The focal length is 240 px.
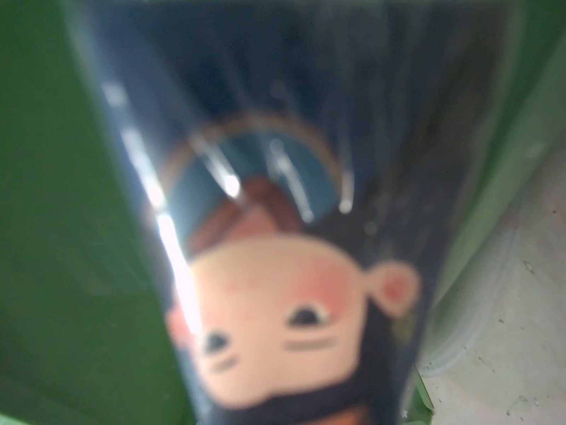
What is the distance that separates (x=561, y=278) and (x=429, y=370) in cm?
17.6

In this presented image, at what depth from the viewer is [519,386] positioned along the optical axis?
0.156 m

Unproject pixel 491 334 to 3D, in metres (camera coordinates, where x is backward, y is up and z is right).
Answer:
(-0.178, -0.092, 0.168)

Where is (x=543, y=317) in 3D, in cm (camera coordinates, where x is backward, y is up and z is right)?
(-14.1, -6.3, 17.0)

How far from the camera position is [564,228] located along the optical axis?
13.0 centimetres

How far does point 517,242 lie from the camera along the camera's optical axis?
15.7cm

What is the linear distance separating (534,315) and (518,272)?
0.088 feet

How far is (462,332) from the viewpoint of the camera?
20.7 centimetres

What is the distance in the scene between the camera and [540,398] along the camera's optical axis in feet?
0.466

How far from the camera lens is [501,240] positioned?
0.554 ft

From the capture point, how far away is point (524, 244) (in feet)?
0.498

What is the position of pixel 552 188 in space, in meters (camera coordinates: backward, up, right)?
(-0.136, 0.014, 0.166)

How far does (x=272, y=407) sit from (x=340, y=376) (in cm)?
2.4

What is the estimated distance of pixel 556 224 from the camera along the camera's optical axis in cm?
13.4

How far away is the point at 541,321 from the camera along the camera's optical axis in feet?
0.465
